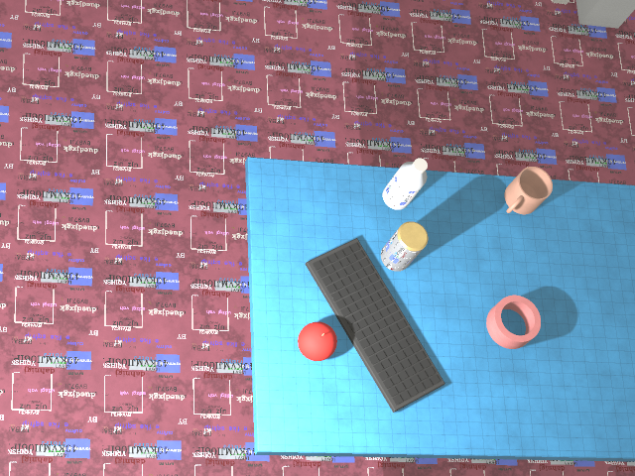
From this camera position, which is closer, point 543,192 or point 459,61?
point 543,192

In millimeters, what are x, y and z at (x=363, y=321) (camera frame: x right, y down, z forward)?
(95, 173, 2926)

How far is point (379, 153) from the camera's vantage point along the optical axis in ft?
13.355

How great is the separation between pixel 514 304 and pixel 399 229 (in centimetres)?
31.7

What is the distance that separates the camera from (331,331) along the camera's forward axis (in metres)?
2.844

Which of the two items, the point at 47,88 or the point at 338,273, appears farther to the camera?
the point at 47,88

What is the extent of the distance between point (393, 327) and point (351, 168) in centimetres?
37.4

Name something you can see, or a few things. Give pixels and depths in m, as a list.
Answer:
- bottle (405, 183): 2.965 m

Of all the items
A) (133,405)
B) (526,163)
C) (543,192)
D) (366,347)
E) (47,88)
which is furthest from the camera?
(526,163)

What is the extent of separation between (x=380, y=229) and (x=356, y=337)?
263 millimetres

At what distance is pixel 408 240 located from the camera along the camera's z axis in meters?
2.906

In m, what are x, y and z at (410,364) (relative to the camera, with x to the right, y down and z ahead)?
(0.190, 0.259, 2.917)

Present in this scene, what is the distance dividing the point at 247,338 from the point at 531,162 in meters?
1.053

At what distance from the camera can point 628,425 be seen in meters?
3.015

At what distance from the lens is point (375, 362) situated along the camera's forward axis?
289.8 centimetres

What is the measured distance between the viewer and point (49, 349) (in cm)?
359.0

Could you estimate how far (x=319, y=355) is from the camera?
111.45 inches

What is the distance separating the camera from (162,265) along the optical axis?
3.760 m
